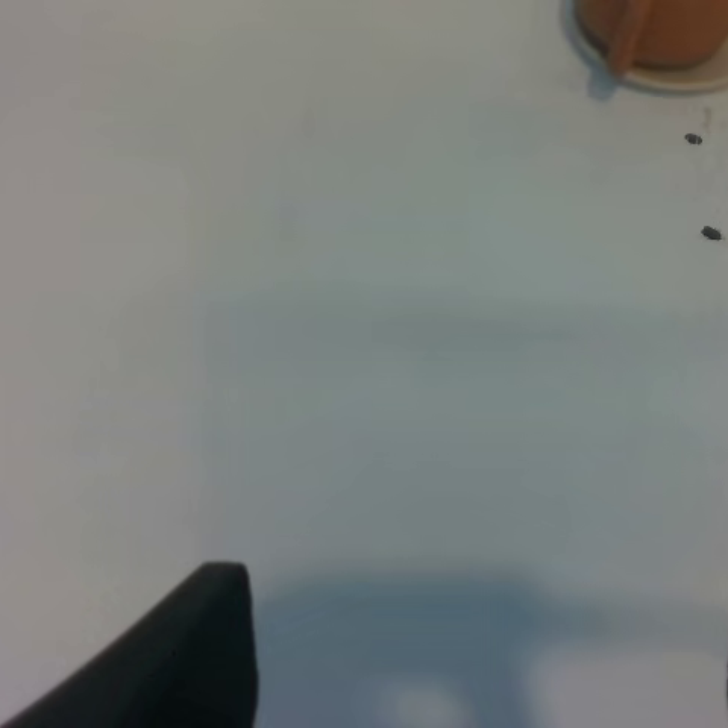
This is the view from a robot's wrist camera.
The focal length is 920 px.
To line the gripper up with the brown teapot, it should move 9 centimeters right and 5 centimeters up.
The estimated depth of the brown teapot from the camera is 46 centimeters.
